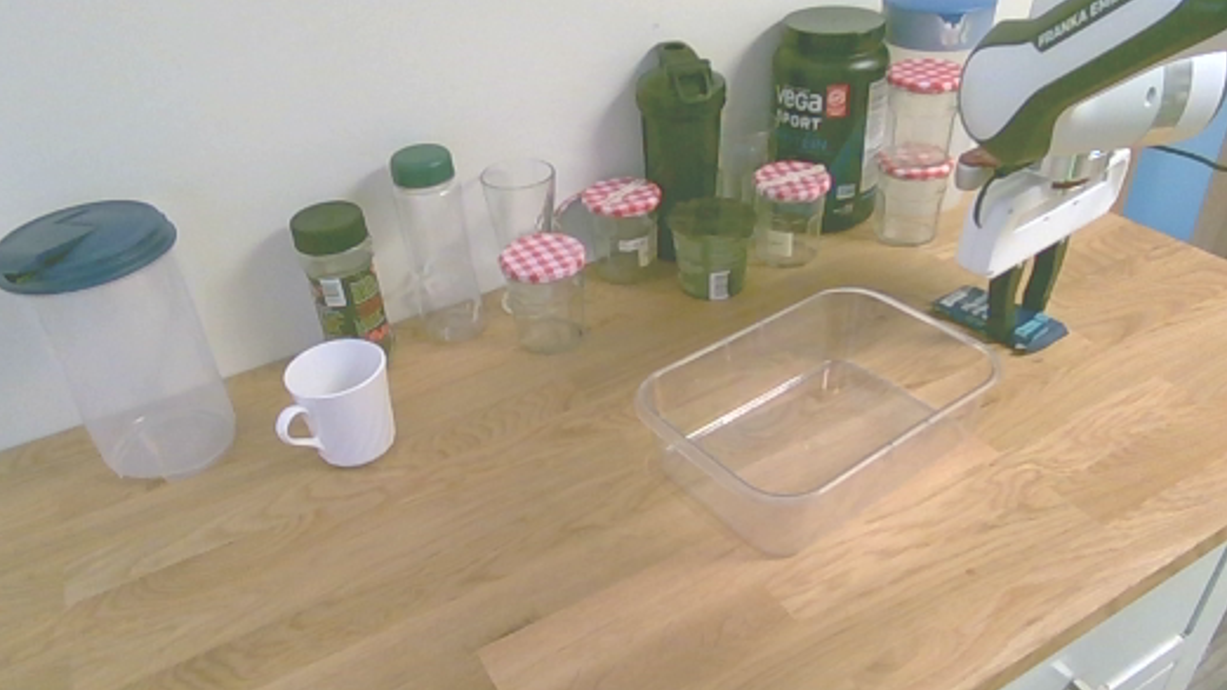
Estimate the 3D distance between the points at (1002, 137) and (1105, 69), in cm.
9.8
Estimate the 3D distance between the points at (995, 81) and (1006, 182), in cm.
14.6
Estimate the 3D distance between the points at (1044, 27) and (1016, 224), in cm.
21.7
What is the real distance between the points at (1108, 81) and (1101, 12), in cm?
3.9
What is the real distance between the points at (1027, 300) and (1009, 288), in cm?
8.0
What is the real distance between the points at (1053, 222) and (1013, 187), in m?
0.075
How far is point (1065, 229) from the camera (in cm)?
82.0
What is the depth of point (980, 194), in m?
0.743
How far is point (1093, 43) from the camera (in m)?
0.548
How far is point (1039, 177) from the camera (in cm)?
76.6
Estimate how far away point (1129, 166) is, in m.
0.825
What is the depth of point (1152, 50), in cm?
51.2
